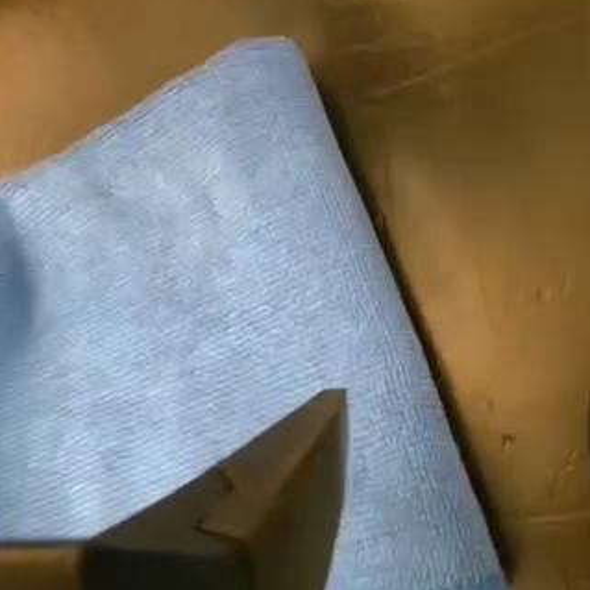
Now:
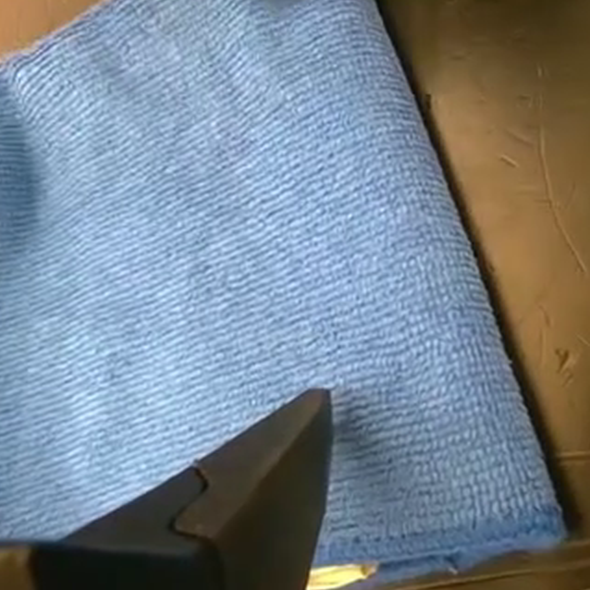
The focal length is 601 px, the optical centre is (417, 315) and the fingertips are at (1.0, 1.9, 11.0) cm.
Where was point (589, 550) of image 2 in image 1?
out of view
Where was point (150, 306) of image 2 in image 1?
[143, 404]
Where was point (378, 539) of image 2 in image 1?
out of view
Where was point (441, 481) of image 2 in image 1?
[402, 558]
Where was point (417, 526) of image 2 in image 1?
out of view
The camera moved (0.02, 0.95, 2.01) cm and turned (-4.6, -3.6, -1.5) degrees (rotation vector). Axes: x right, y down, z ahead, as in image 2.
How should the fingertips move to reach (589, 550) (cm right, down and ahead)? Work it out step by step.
In image 1: out of view, so can't triangulate
Depth ≈ 9.7 cm
Right of the camera = (x - centre x) · depth / focal length = (589 - 417) · 9.7 / 601 = 2.8 cm
Down from the camera = (y - centre y) · depth / focal length = (550 - 315) · 9.7 / 601 = 3.8 cm
From the fingertips = (right, down, depth) - fingertips = (2.8, 3.8, 9.7) - (1.0, 1.9, 11.0) = (1.8, 1.9, -1.3) cm
Between the fingers? maybe
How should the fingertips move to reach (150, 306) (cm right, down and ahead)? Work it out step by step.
In image 1: (143, 404)
Lens distortion: small
Without the rotation = (143, 404) rotated by (4.6, 3.6, 1.5) degrees = (188, 347)
Disparity in y = 347 - 306 = 41 px
Pixels from centre = 347 - 315 = 32 px
Depth = (focal length · move down - pixels from centre · move ahead) / disparity = (601 · 0.95 - 32 · 2.01) / 41 = (570.95 - 64.32) / 41 = 506.63 / 41 = 12.4 cm
Right of the camera = (x - centre x) · depth / focal length = (150 - 417) · 12.4 / 601 = -5.5 cm
Down from the camera = (y - centre y) · depth / focal length = (306 - 315) · 12.4 / 601 = -0.2 cm
From the fingertips = (right, down, depth) - fingertips = (-5.5, -0.2, 12.4) - (1.0, 1.9, 11.0) = (-6.5, -2.1, 1.4) cm
Between the fingers? no
